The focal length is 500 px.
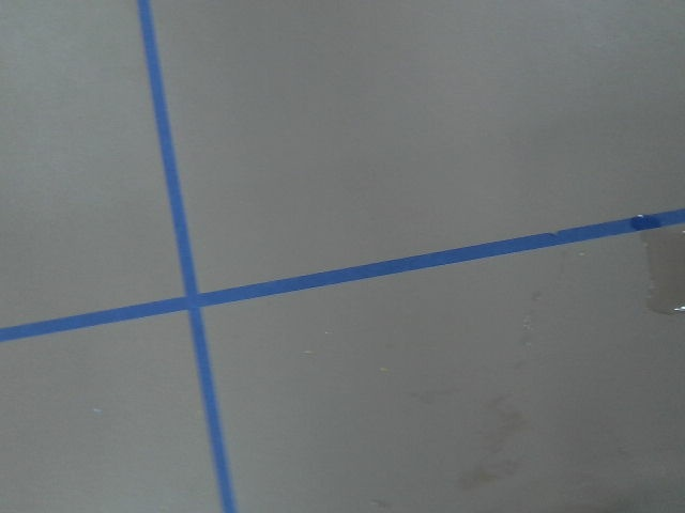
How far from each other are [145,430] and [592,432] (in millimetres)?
320

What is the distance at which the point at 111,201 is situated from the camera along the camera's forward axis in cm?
37.2

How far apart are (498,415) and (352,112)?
0.241m

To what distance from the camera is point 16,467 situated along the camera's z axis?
0.369 meters

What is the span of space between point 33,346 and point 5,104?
7.39 inches

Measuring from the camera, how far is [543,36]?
0.359 metres

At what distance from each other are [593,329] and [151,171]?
1.116ft

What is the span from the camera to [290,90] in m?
0.368

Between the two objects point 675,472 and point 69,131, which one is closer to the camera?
point 675,472

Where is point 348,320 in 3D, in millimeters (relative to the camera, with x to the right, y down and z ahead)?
(4, 45, 359)

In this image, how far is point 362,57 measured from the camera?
1.201 ft

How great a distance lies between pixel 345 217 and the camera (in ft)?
1.189

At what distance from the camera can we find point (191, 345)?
36.5 centimetres

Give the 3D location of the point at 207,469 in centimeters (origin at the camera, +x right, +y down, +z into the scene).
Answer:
(-9.8, 15.4, 36.1)

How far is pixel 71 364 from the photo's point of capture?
14.55 inches

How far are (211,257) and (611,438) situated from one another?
31.2 centimetres

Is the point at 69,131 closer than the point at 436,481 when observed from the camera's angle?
No

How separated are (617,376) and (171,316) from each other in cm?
32.1

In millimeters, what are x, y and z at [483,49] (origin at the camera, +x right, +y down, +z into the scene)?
(102, -152, 361)

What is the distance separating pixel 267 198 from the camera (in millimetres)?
366
